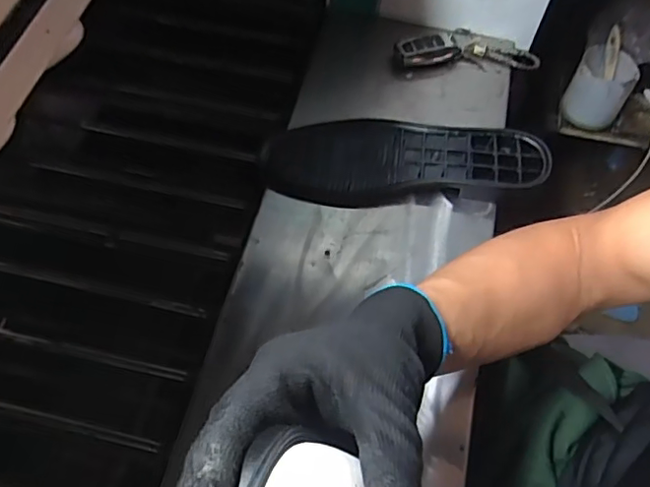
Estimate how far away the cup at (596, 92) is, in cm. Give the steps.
Opposite edges: (623, 51), (583, 130)
Real span ≈ 14.3 cm
Span in the image = √((623 − 583)² + (130 − 51)²) = 89 px
Focal length ≈ 560 px
Distance = focal length × real span / span in the image = 560 × 14.3 / 89 = 90.0 cm
